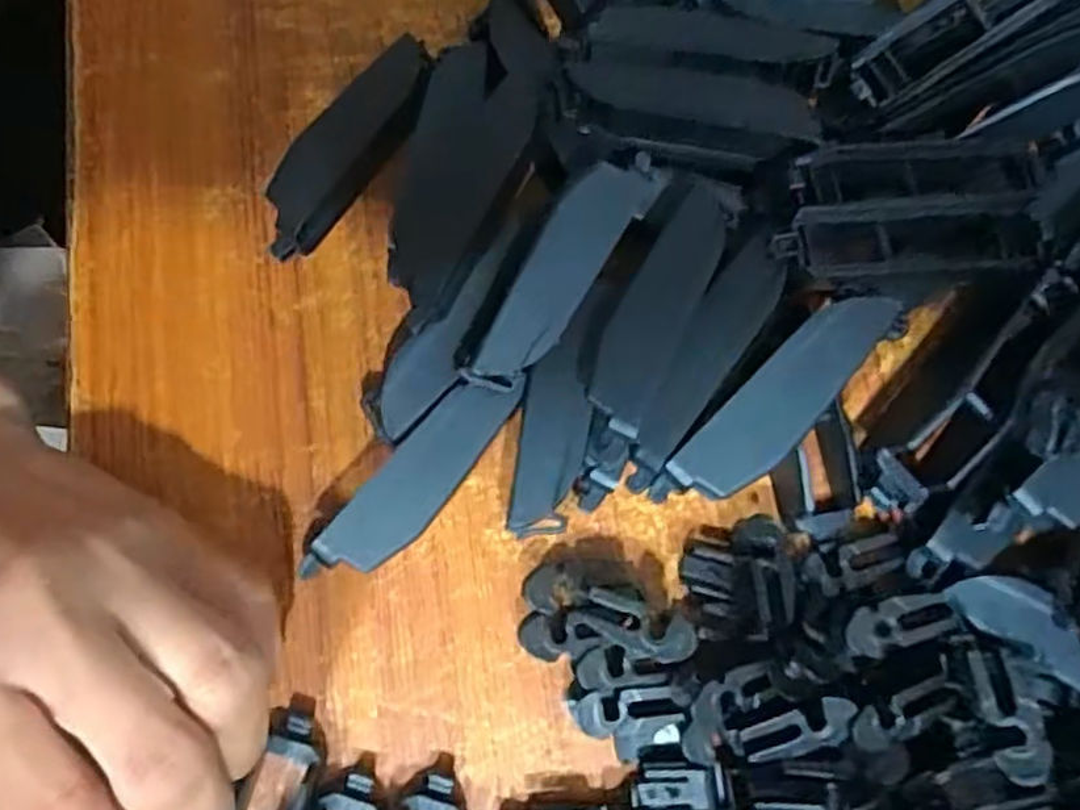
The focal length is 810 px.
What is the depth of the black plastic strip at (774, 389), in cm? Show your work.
Edge pixels: (694, 492), (890, 298)
True span ≈ 6.6 cm
Span in pixels = √((890 - 694)² + (492 - 298)²) = 276 px
Distance from the camera = focal length · true span / span in pixels = 810 · 6.6 / 276 = 19.4 cm
